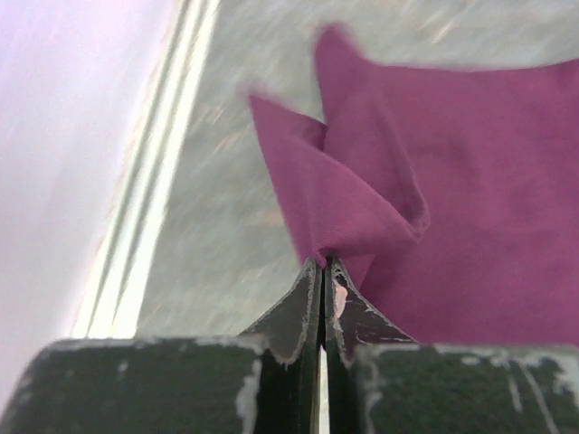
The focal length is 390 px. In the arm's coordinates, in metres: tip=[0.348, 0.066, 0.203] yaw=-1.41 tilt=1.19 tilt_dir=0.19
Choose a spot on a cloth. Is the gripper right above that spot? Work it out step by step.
Cloth: at (497, 189)
Where the gripper would land: (340, 306)
Offset right in the picture: about 0.141 m
Offset up in the picture: about 0.101 m
Picture right, in the arm's axes = (cos(yaw), sin(yaw)) = (cos(-1.41), sin(-1.41)) = (0.160, -0.987)
Picture up, in the arm's axes = (-sin(yaw), cos(yaw)) = (0.987, 0.160)
Move = offset right * picture right + offset up * picture up = 0.141 * (0.160, -0.987) + 0.101 * (0.987, 0.160) = (0.122, -0.123) m
New position = tip + move = (0.348, 0.066) + (0.122, -0.123) = (0.470, -0.057) m
Distance to move = sqrt(0.122^2 + (-0.123)^2) = 0.173 m
Lined up (within 0.02 m)? 0.173 >= 0.02, so no
